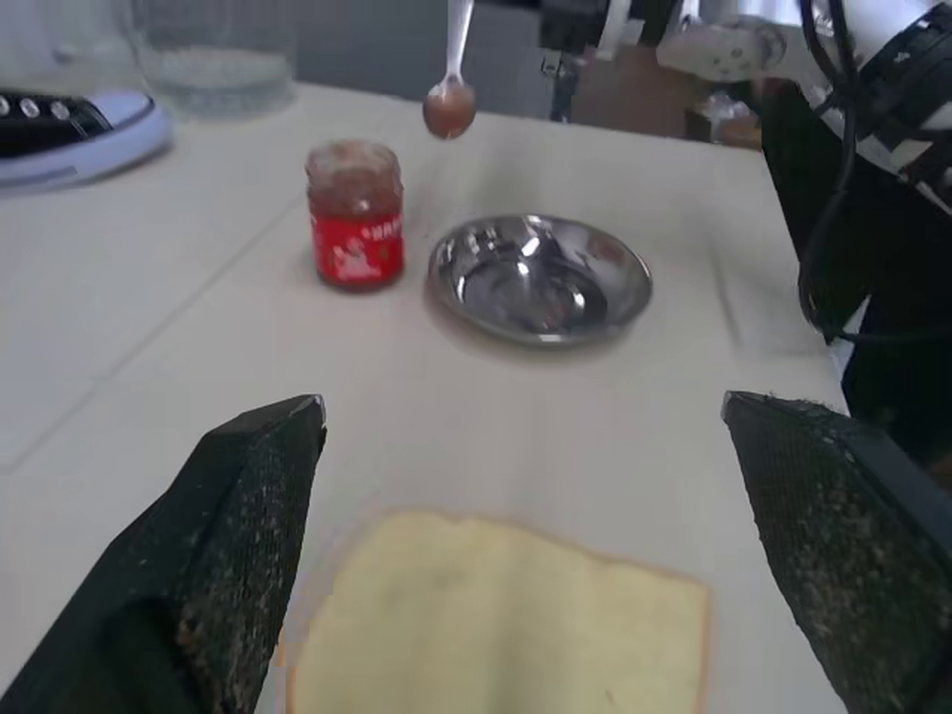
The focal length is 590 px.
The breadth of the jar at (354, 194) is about 2.1 inches.
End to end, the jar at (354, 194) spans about 3.5 inches.
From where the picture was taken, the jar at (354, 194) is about 13.0 inches away.
